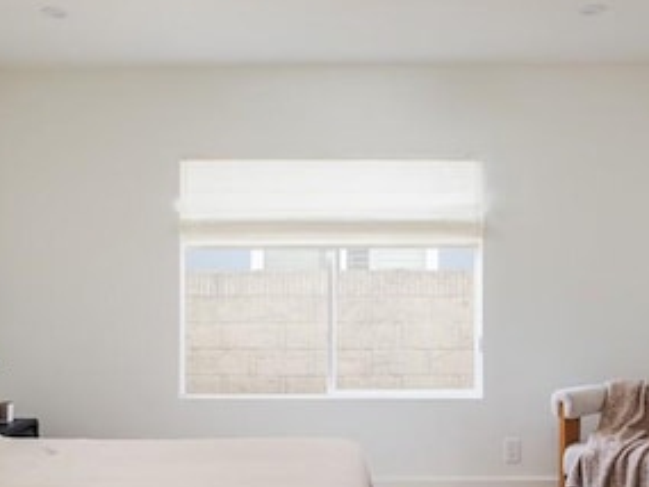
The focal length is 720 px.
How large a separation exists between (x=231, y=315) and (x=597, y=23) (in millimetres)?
2416

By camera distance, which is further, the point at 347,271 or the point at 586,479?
the point at 347,271

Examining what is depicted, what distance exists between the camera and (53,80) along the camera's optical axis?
4173 millimetres

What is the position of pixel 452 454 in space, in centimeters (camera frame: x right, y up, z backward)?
(72, -120, -400)

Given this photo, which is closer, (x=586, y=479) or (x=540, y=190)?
(x=586, y=479)

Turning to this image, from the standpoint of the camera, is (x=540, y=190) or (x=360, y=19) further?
(x=540, y=190)

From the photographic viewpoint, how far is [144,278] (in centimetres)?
407

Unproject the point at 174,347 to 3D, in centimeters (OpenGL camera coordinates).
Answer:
(-86, -60, -404)

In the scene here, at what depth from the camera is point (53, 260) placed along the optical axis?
4074 millimetres

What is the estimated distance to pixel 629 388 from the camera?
370 centimetres

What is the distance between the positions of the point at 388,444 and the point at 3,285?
93.5 inches

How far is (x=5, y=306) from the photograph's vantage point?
404 centimetres

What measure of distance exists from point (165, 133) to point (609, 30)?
2.37 m

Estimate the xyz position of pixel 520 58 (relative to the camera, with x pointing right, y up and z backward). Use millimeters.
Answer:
(1055, 988, -4043)

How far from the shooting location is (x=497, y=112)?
4.16 m

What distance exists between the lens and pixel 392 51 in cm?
389

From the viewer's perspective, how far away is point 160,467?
2.26 metres

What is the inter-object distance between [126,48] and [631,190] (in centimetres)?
287

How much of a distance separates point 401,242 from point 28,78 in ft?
7.63

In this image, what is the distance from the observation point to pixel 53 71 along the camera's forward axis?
164 inches

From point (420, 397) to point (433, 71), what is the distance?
184 cm
